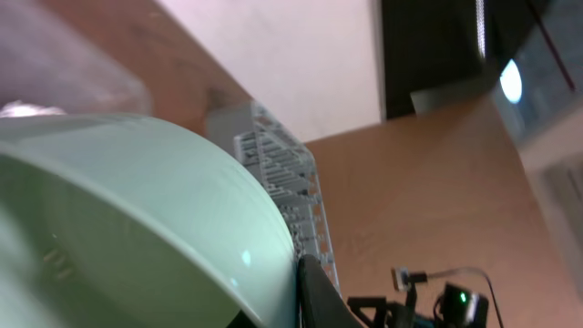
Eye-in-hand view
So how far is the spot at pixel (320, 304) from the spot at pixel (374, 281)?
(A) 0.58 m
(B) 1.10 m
(B)
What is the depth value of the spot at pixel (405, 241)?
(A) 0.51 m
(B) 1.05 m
(B)
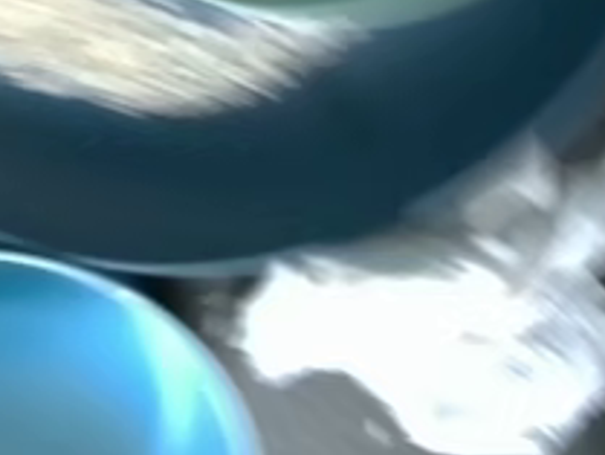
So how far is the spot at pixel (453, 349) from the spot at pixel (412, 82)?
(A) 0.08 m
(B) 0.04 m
(A)
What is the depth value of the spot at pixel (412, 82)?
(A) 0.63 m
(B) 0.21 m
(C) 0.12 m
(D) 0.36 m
(B)
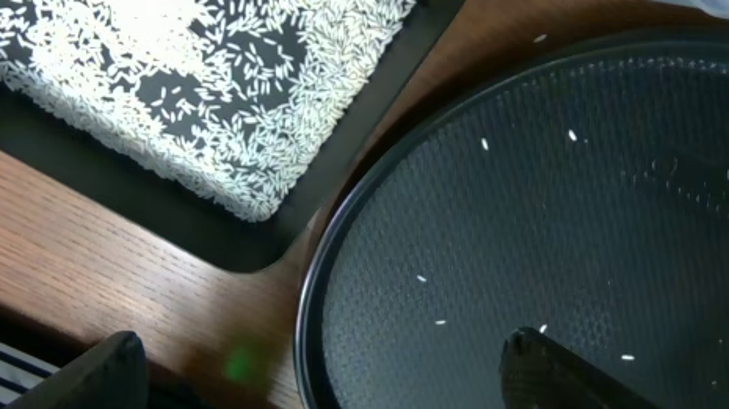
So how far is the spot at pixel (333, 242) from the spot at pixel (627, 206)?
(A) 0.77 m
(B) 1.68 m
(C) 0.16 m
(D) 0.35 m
(C)
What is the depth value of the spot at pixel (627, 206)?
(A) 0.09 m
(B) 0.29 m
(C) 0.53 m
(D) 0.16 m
(B)
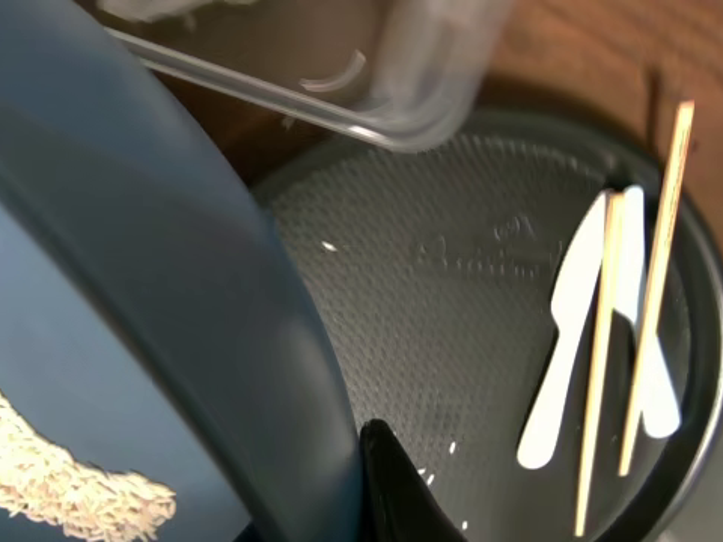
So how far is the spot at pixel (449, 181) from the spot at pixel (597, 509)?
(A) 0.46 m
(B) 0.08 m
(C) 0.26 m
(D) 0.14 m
(C)
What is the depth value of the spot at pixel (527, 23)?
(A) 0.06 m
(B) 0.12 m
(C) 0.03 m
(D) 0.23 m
(D)
